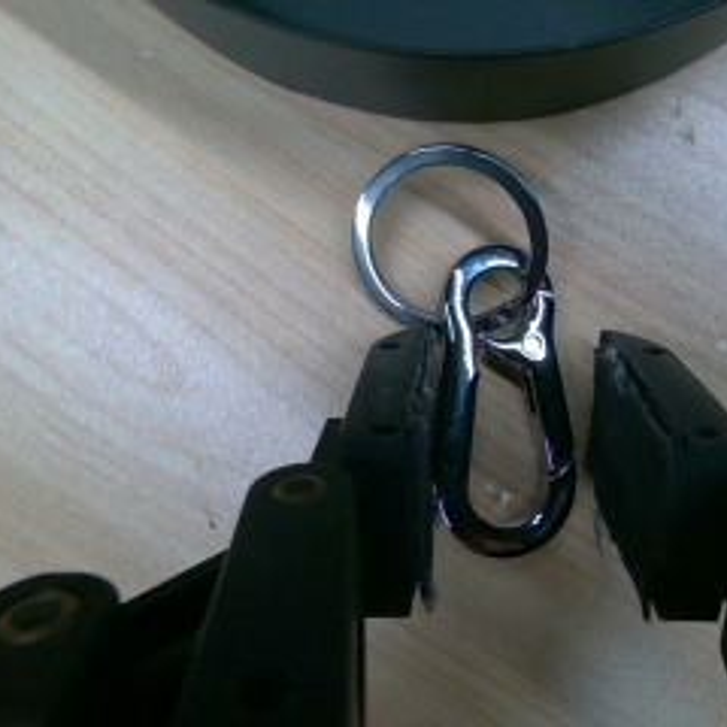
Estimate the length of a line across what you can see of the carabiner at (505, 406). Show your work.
Real size ~ 5.1 cm
Edges: (505, 246), (505, 555)
Size in pixels = 555 - 246 = 309 px
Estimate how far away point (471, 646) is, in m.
0.113
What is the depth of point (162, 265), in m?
0.108
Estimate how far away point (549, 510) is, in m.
0.110
